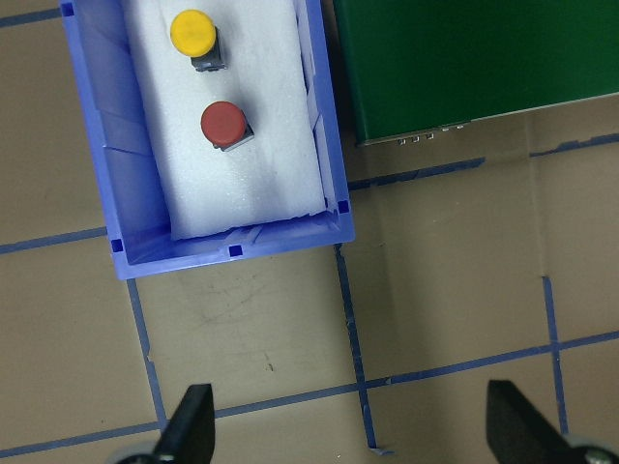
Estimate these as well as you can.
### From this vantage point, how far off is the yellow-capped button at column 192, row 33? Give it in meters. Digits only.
0.383

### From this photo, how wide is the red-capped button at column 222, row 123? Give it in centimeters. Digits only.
3.9

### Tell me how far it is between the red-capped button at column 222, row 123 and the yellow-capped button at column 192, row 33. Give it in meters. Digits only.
0.079

